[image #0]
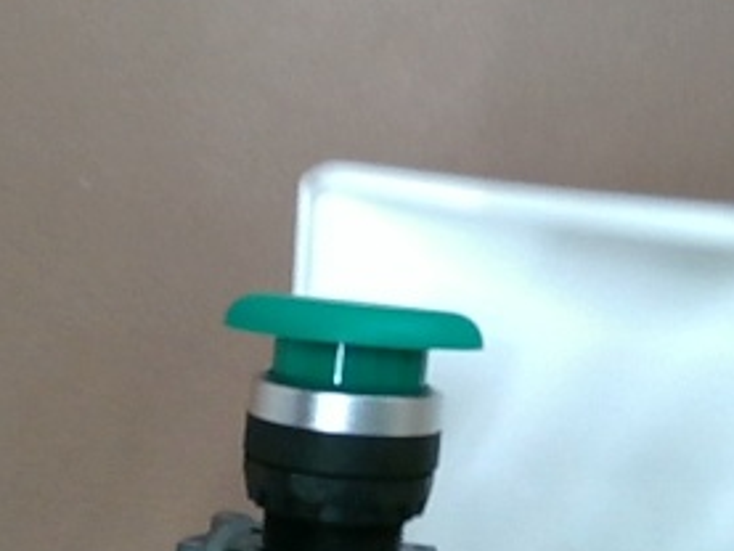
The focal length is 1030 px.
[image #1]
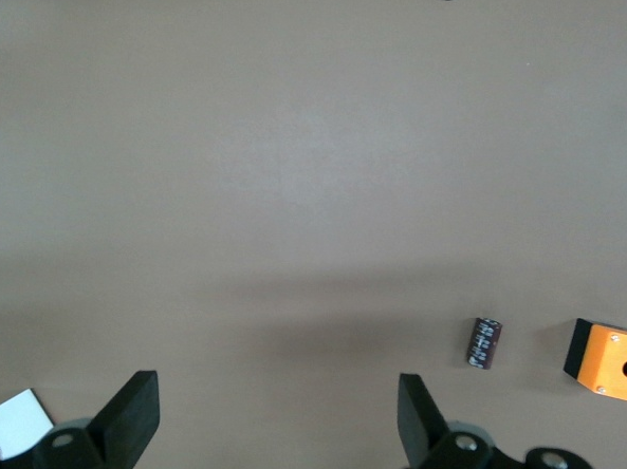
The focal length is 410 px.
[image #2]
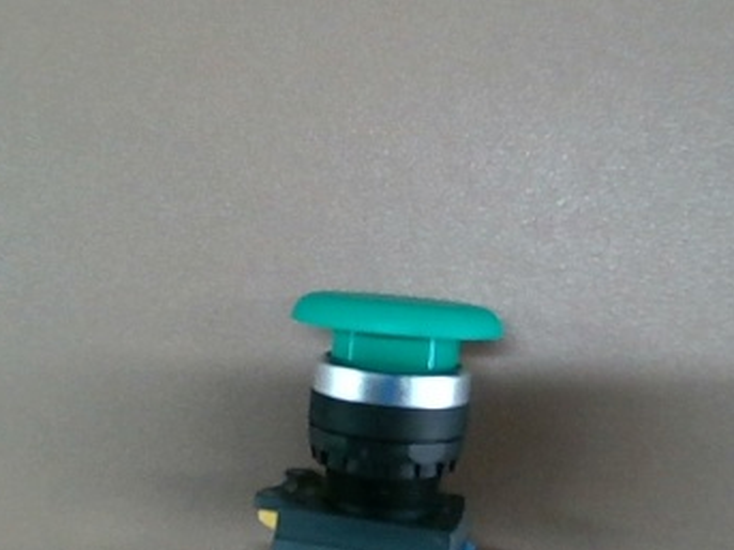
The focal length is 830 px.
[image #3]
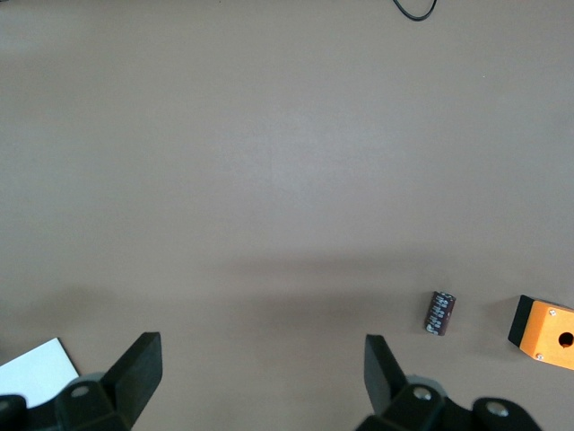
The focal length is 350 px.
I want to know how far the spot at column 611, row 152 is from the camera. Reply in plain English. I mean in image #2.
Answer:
The camera sees the spot at column 611, row 152 at a depth of 16.4 centimetres.
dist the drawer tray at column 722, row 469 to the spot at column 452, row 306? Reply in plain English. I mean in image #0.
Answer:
The direct distance between the drawer tray at column 722, row 469 and the spot at column 452, row 306 works out to 9.3 centimetres.
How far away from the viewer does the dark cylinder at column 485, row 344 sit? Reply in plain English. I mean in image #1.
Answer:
The picture puts the dark cylinder at column 485, row 344 at a depth of 52.7 centimetres.
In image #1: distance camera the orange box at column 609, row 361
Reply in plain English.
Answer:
The scene depth at the orange box at column 609, row 361 is 48.8 centimetres.
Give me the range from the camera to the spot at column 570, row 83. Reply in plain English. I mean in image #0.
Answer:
In camera coordinates, the spot at column 570, row 83 has a depth of 31.9 centimetres.
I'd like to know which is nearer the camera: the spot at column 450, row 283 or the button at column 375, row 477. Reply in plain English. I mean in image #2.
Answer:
Between the spot at column 450, row 283 and the button at column 375, row 477, the one closer to the camera is the button at column 375, row 477.
